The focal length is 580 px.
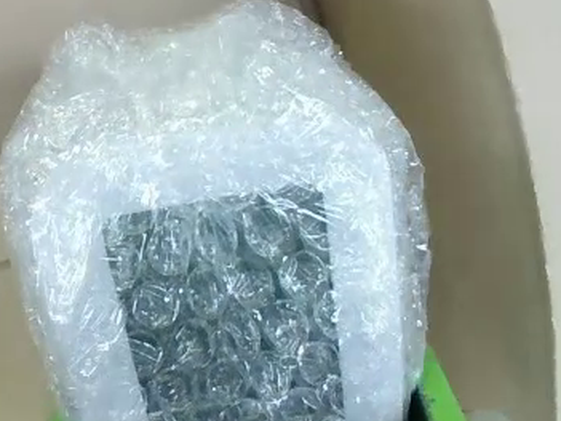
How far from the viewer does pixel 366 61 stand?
18.5cm

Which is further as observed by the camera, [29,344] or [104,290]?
[29,344]

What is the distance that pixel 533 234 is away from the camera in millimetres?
131

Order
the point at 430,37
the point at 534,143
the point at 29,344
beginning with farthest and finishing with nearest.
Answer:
the point at 29,344 → the point at 430,37 → the point at 534,143

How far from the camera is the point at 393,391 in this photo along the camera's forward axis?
0.376 feet

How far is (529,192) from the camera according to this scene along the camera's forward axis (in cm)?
12.6

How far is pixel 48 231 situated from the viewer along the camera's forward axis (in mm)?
95

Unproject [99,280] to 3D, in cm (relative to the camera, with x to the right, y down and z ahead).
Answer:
(-3.2, 1.3, 9.9)

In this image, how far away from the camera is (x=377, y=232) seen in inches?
4.13

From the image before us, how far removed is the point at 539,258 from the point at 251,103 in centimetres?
8.1

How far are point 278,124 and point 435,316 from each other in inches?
5.13

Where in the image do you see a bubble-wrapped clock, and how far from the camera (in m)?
[219,303], 0.103 m

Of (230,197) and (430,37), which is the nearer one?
(230,197)

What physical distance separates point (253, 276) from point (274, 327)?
0.011 meters

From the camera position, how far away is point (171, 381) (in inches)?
4.16

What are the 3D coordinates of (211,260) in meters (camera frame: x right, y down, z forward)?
(-0.012, 0.009, 0.101)

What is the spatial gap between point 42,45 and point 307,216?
138 mm

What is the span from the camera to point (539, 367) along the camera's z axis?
144 mm
